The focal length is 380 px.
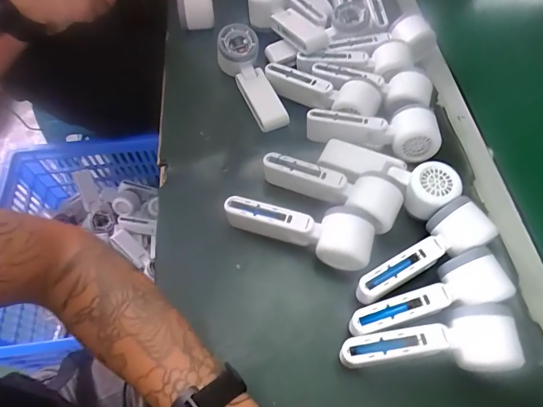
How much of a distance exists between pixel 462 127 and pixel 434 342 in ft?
1.051

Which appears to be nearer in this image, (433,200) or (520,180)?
(433,200)

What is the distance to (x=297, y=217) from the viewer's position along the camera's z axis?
418mm

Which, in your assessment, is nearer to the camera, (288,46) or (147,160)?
(288,46)

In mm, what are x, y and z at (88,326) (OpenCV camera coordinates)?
(-152, 102, 329)

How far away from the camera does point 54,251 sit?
332mm

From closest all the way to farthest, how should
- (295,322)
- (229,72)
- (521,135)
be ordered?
(295,322) → (229,72) → (521,135)

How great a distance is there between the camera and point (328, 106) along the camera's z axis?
19.90 inches

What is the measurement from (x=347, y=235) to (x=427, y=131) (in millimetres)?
169

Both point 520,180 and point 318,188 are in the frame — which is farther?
point 520,180

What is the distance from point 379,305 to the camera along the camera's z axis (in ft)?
1.251

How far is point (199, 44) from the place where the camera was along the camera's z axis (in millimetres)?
625

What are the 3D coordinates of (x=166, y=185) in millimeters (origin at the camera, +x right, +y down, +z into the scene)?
(-129, -23, 473)

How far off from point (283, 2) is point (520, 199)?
3.558ft

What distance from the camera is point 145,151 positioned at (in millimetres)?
907

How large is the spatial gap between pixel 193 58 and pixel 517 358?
59.1 centimetres

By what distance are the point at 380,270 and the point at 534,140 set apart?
1.010 meters

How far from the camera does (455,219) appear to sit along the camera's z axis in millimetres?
410

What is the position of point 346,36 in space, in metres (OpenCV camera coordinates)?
(0.109, -0.245, 0.548)

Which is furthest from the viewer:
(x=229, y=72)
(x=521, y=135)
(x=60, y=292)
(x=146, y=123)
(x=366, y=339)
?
(x=521, y=135)

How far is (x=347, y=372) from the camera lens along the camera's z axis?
0.386 metres

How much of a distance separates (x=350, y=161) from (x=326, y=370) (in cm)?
23.5

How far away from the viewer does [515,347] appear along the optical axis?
339mm
